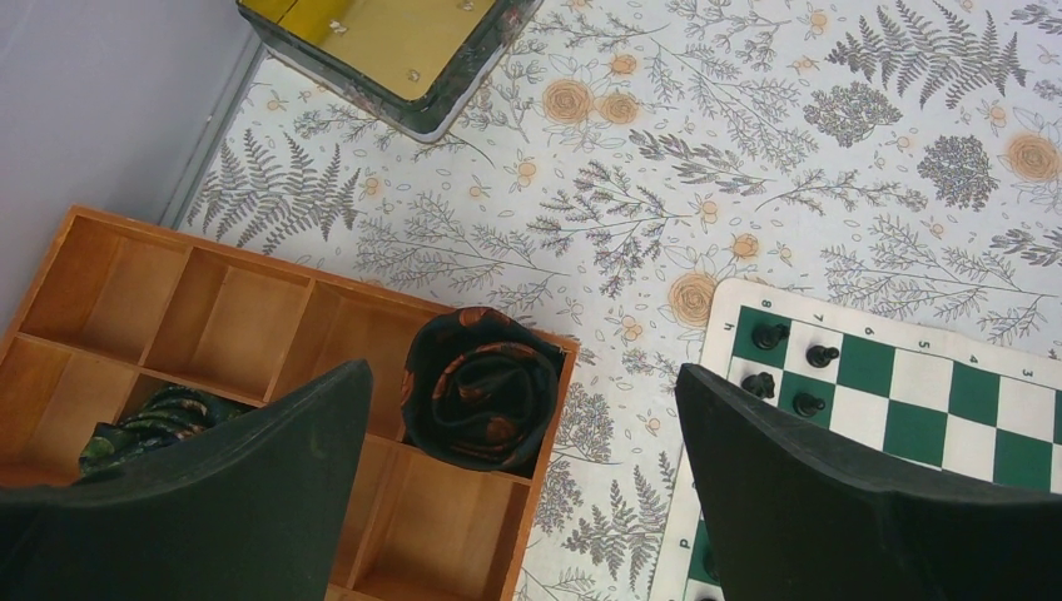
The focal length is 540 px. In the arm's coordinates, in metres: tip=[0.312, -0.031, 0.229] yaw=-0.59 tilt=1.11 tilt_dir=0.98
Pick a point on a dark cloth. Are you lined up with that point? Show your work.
Dark cloth: pixel (485, 368)
Where the gripper would land if lowered straight down: (529, 407)
Error right in the image ~ -0.026 m
Error up in the image ~ 0.022 m
Image right, in the arm's axes = (cos(yaw), sin(yaw)) = (cos(-0.59), sin(-0.59)) = (0.831, -0.556)
Image up, in the arm's axes = (-sin(yaw), cos(yaw)) = (0.556, 0.831)
Move = error right * image right + error up * image up = -0.026 * (0.831, -0.556) + 0.022 * (0.556, 0.831) = (-0.009, 0.033) m
Target = tip + move = (0.312, -0.031) + (-0.009, 0.033) = (0.303, 0.002) m
Length of the move = sqrt((-0.009)**2 + 0.033**2) = 0.034 m
Lined up (within 0.02 m)? 0.034 >= 0.02, so no
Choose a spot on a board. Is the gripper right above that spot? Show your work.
Board: pixel (946, 400)
Where the gripper would land if lowered straight down: (529, 407)
Error right in the image ~ 0.286 m
Error up in the image ~ 0.008 m
Image right, in the arm's axes = (cos(yaw), sin(yaw)) = (cos(-0.59), sin(-0.59)) = (0.831, -0.556)
Image up, in the arm's axes = (-sin(yaw), cos(yaw)) = (0.556, 0.831)
Move = error right * image right + error up * image up = 0.286 * (0.831, -0.556) + 0.008 * (0.556, 0.831) = (0.242, -0.152) m
Target = tip + move = (0.312, -0.031) + (0.242, -0.152) = (0.554, -0.183) m
Length of the move = sqrt(0.242**2 + (-0.152)**2) = 0.286 m
Lined up (within 0.02 m)? 0.286 >= 0.02, so no
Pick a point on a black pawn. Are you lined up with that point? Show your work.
Black pawn: pixel (820, 356)
Where the gripper would land if lowered straight down: (529, 407)
Error right in the image ~ 0.198 m
Error up in the image ~ 0.036 m
Image right, in the arm's axes = (cos(yaw), sin(yaw)) = (cos(-0.59), sin(-0.59)) = (0.831, -0.556)
Image up, in the arm's axes = (-sin(yaw), cos(yaw)) = (0.556, 0.831)
Move = error right * image right + error up * image up = 0.198 * (0.831, -0.556) + 0.036 * (0.556, 0.831) = (0.185, -0.080) m
Target = tip + move = (0.312, -0.031) + (0.185, -0.080) = (0.497, -0.111) m
Length of the move = sqrt(0.185**2 + (-0.080)**2) = 0.202 m
Lined up (within 0.02 m)? 0.202 >= 0.02, so no
